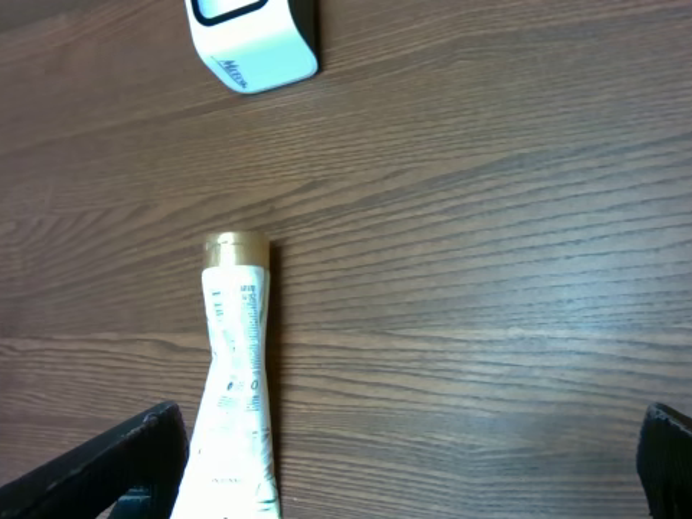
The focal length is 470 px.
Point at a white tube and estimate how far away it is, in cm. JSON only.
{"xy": [229, 480], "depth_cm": 30.9}
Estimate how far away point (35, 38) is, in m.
0.549
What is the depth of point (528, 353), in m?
0.295
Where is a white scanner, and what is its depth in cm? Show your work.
Location: (251, 35)
Endpoints: (195, 46), (313, 46)
Size in the image = 313 − 195 = 118 px
Actual size ≈ 9.4 cm
Distance from the camera = focal length × actual size ÷ size in the image = 470 × 9.4 ÷ 118 = 37.4 cm
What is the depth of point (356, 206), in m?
0.358
